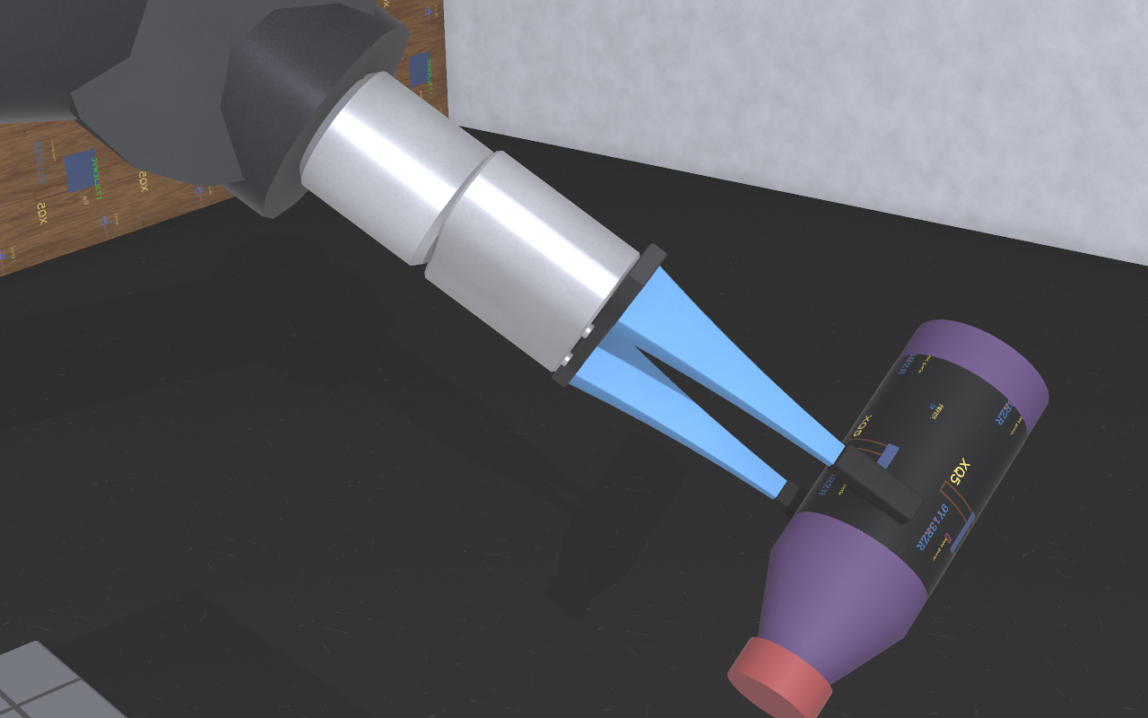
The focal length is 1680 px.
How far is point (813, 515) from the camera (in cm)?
52.4
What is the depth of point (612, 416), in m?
2.639
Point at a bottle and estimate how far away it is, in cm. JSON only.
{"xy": [861, 553], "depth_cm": 51.1}
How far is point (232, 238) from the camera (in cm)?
344.1
